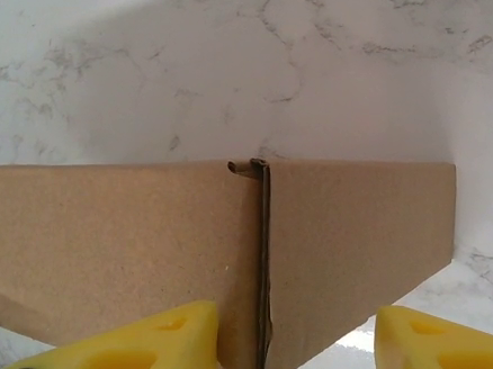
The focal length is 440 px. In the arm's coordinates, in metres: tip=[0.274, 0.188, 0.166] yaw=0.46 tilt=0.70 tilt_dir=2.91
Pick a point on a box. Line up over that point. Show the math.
Box: pixel (106, 230)
Spot straight below the gripper: (468, 223)
Error right in the image ~ -0.060 m
Error up in the image ~ 0.015 m
Image right, in the arm's axes = (cos(yaw), sin(yaw)) = (cos(0.46), sin(0.46)) = (0.896, 0.444)
Image up, in the arm's axes = (-sin(yaw), cos(yaw)) = (-0.444, 0.896)
Move = error right * image right + error up * image up = -0.060 * (0.896, 0.444) + 0.015 * (-0.444, 0.896) = (-0.060, -0.013) m
Goal = tip + move = (0.274, 0.188) + (-0.060, -0.013) = (0.214, 0.175) m
Distance to move = sqrt((-0.060)**2 + (-0.013)**2) = 0.061 m
Already lined up (within 0.02 m)? 0.061 >= 0.02, so no
